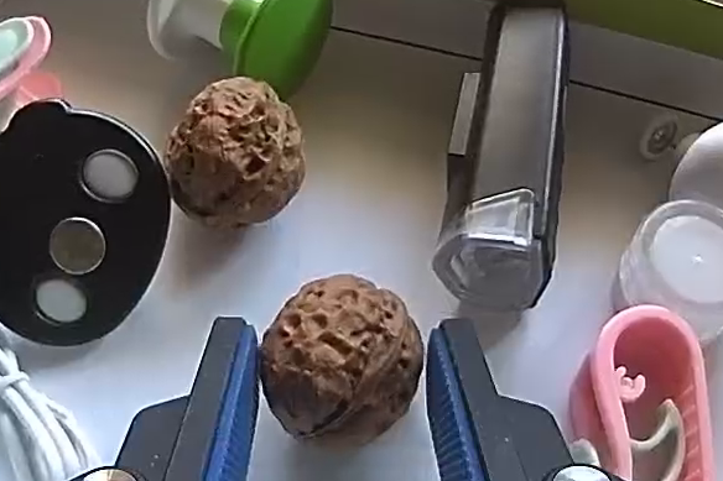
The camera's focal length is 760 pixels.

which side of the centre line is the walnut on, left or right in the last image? left
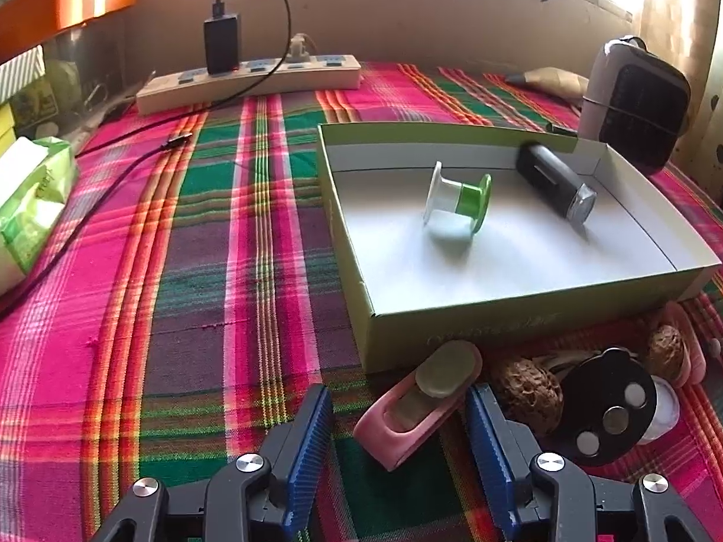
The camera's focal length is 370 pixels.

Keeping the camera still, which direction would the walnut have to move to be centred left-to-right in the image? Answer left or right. left
